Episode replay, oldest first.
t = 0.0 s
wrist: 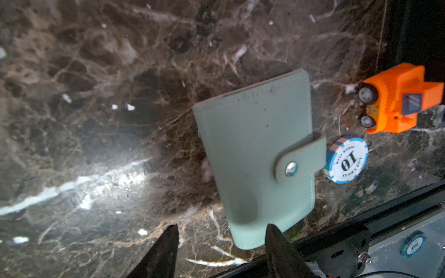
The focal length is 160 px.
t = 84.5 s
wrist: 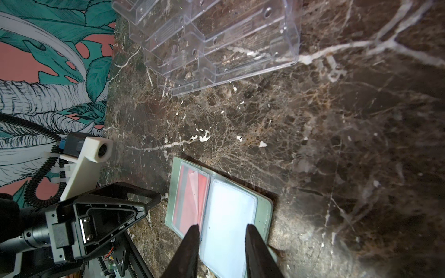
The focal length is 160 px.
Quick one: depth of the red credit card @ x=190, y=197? Around 21 cm
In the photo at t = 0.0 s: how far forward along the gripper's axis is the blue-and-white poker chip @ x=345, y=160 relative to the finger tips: Around 5 cm
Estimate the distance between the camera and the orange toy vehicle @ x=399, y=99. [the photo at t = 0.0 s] Around 10 cm
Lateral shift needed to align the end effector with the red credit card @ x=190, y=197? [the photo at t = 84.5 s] Left: 4 cm
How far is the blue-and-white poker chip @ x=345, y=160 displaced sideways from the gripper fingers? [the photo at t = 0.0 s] Right: 11 cm
